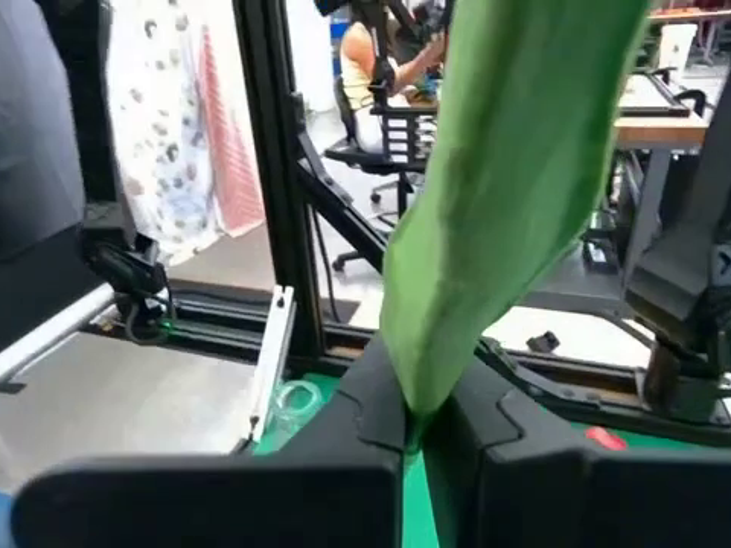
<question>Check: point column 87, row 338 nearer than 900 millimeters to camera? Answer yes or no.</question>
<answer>No.</answer>
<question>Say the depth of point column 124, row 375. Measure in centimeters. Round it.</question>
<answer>Around 193 centimeters.</answer>
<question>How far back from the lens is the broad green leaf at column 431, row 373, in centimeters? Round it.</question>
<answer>I'd say 8 centimeters.</answer>
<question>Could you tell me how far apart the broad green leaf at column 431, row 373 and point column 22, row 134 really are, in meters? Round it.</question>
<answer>I get 2.43 meters.</answer>
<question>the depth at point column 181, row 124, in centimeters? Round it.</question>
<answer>That's 273 centimeters.</answer>
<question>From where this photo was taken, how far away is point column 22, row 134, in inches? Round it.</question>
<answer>Point column 22, row 134 sits about 77 inches away.</answer>
